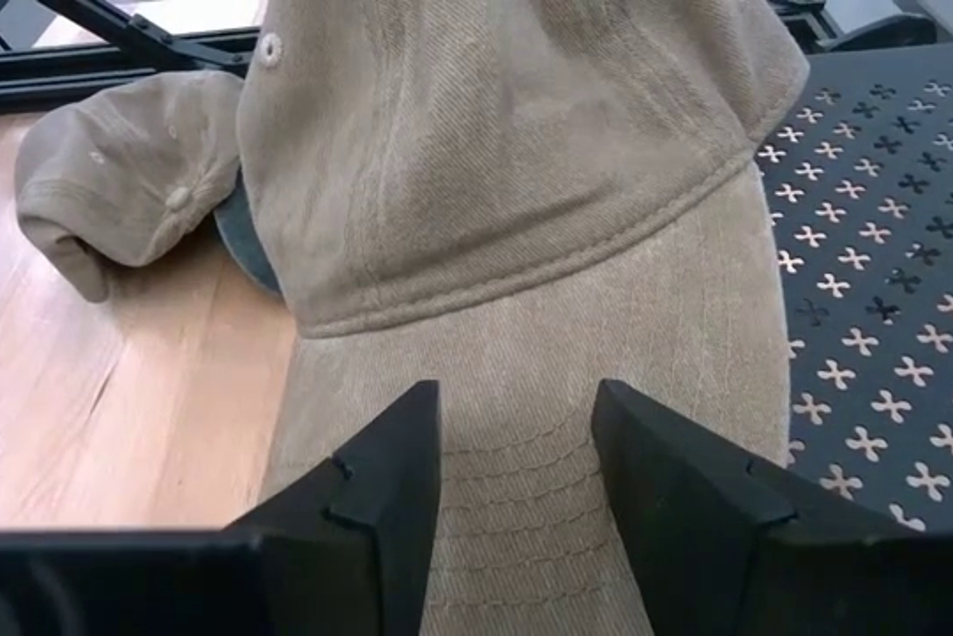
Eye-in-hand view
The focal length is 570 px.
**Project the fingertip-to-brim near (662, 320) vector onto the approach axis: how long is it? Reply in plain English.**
The brim near (662, 320): 2.0 cm.

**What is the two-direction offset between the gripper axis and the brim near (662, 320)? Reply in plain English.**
Slide 3.4 cm to the right and 1.1 cm up.

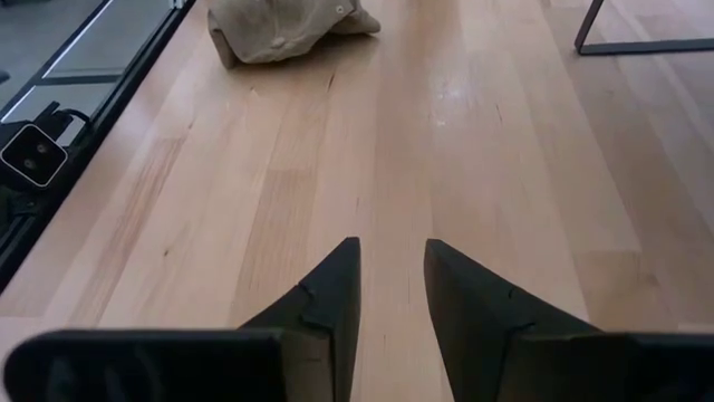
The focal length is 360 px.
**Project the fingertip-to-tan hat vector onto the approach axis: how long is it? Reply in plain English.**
The tan hat: 33.1 cm.

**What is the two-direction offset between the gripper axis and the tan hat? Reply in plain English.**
Slide 11.0 cm to the left and 9.1 cm up.

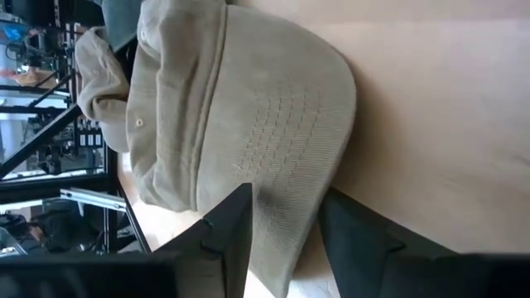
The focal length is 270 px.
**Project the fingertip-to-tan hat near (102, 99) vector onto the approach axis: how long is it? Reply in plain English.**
The tan hat near (102, 99): 26.8 cm.

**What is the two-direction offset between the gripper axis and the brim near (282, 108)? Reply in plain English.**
Slide 0.3 cm to the left and 3.1 cm up.

